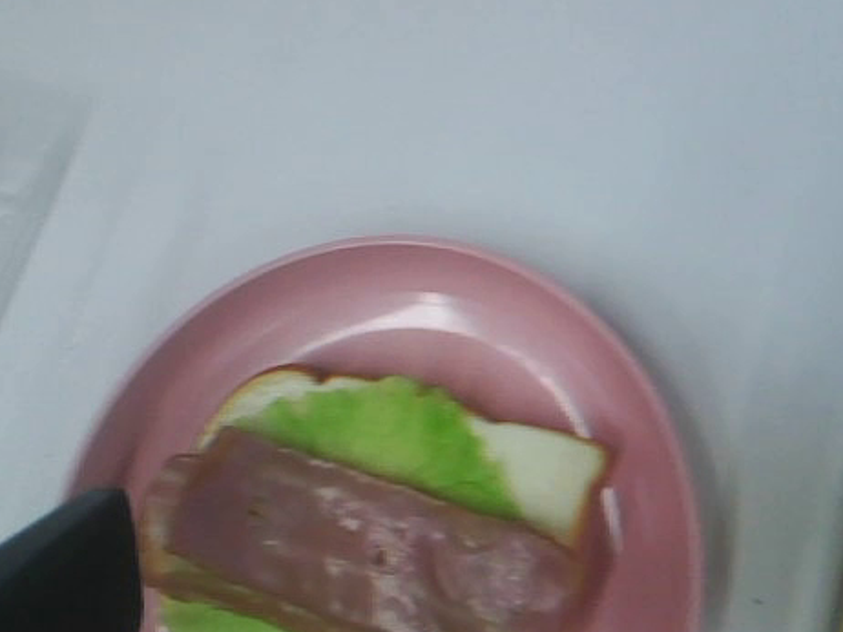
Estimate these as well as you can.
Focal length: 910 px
hand lined up w/ the plate seen at [442, 313] to within 30 millimeters? (yes/no) -> No
Would moving the gripper 90 millimeters in its pointing direction leave it still before the plate seen at [442, 313]? (yes/no) -> Yes
Fingertips to the white bread slice seen at [555, 468]: how far, in millimetres? No need to be exact. Leave out the unit. -> 168
